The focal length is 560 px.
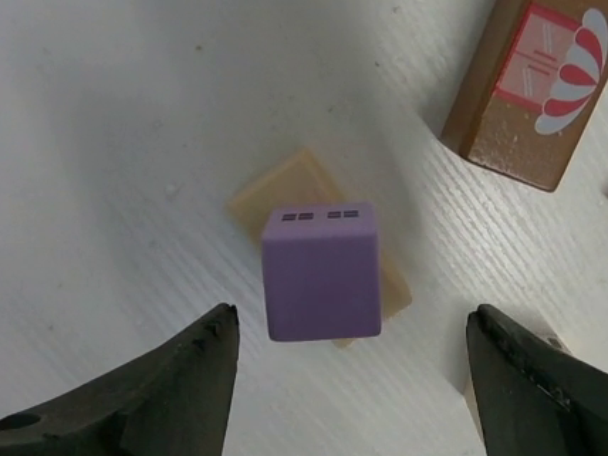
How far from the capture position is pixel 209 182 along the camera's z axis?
0.593 feet

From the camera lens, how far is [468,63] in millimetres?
166

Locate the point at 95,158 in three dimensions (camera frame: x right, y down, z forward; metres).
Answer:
(-0.064, -0.022, 0.180)

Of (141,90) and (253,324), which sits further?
(253,324)

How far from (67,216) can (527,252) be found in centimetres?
15.1

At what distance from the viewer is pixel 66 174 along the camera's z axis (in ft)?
0.598

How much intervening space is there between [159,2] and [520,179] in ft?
0.376

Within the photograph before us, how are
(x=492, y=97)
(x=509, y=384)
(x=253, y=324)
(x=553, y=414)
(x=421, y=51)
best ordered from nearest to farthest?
(x=553, y=414) < (x=509, y=384) < (x=492, y=97) < (x=421, y=51) < (x=253, y=324)

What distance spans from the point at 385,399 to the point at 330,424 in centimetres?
2.2

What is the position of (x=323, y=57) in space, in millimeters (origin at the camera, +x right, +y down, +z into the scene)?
(6, -51, 168)

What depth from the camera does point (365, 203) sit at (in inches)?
6.39

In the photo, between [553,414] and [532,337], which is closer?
[553,414]

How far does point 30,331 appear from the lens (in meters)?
0.199

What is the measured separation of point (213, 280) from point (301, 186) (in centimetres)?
4.8

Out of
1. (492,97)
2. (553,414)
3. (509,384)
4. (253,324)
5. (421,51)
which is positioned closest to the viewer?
(553,414)

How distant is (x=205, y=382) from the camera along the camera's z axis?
4.63 inches

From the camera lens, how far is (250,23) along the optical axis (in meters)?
0.166

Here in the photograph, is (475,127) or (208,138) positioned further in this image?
(208,138)

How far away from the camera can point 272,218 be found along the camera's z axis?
0.524 ft

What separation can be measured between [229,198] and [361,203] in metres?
0.045

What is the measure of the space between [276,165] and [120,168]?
49 mm

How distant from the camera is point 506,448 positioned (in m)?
0.109

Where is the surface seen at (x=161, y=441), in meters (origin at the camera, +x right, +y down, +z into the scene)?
(-0.023, 0.034, 0.093)
